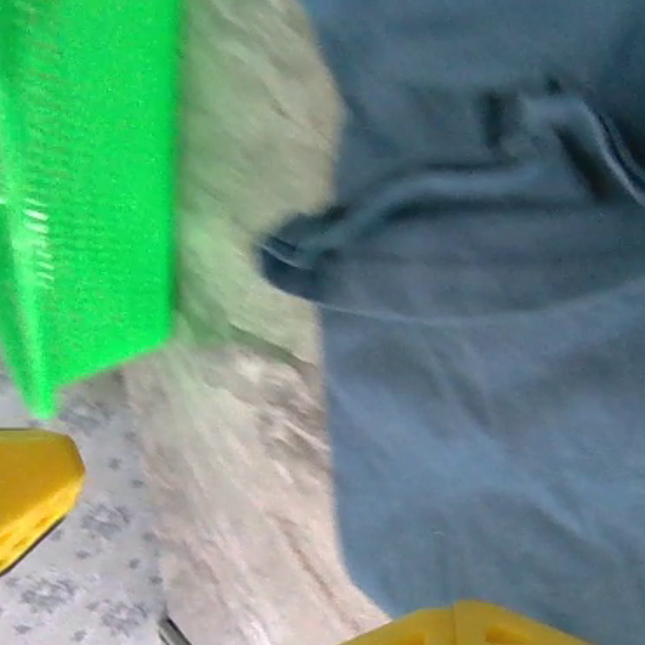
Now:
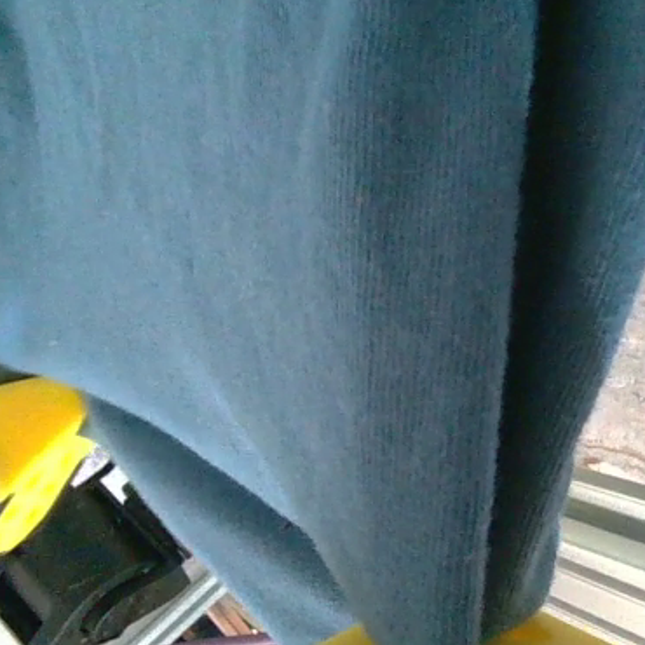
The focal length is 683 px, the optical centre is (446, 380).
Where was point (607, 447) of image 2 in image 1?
out of view
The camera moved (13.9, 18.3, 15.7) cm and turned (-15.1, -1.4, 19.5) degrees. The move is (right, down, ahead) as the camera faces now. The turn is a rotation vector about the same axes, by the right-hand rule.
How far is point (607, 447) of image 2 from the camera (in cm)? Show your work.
Same point in image 1: out of view, so can't triangulate
Depth by eye ≈ 17.7 cm
